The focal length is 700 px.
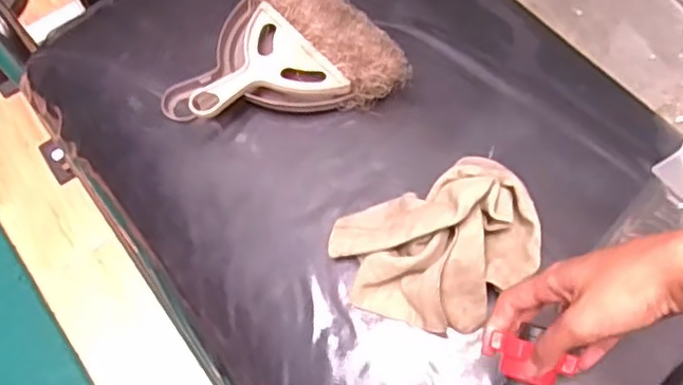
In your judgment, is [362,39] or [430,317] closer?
[430,317]

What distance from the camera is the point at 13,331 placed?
1.22 m

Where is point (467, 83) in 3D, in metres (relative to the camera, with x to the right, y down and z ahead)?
(0.111, -0.096, 0.615)

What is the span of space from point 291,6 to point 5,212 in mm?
931

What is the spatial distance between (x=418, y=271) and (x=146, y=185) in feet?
0.89

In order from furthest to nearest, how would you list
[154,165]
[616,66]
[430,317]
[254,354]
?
[616,66], [154,165], [254,354], [430,317]

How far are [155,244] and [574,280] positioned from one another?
15.52 inches

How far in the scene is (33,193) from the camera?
1320 mm

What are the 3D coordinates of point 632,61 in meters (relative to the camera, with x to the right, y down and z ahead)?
(0.559, -0.251, 1.338)

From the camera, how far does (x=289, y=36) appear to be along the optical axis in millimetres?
630

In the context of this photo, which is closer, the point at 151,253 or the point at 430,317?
the point at 430,317

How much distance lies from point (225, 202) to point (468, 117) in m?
0.22

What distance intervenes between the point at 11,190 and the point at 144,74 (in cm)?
80.8

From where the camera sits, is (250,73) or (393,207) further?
(250,73)

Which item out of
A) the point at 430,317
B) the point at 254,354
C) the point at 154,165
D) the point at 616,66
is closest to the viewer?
the point at 430,317

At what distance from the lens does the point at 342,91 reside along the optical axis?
0.60 metres

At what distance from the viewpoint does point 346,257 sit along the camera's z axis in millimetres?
552

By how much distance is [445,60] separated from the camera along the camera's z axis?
61.8 cm

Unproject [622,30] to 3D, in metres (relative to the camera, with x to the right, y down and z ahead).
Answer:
(0.543, -0.314, 1.347)

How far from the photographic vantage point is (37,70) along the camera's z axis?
75.9 centimetres

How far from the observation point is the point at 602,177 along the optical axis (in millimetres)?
574

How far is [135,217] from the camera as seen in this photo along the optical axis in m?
0.65

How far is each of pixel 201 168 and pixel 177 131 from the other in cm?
4.5
